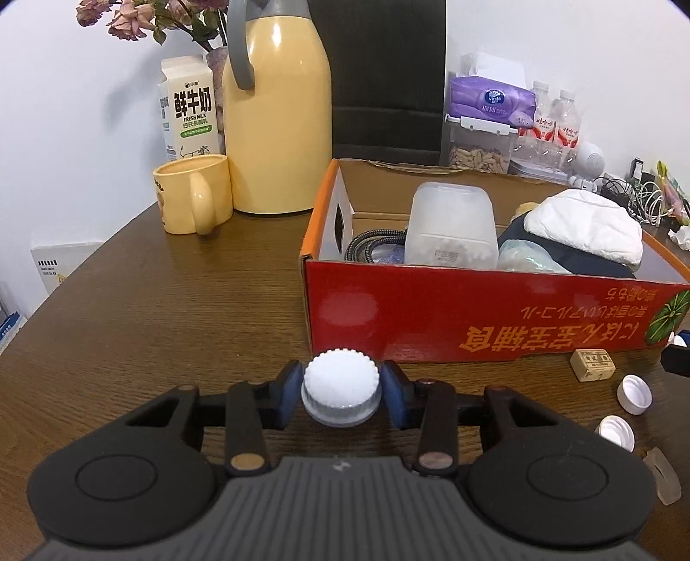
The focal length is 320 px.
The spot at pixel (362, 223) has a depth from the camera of 357 mm.
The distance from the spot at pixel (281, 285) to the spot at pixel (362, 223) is 141 mm.
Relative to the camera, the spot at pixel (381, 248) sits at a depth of 263 mm.
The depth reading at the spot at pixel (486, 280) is 146 mm.
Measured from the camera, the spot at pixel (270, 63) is 281 mm away.
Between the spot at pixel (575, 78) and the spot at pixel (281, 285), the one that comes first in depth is the spot at pixel (281, 285).
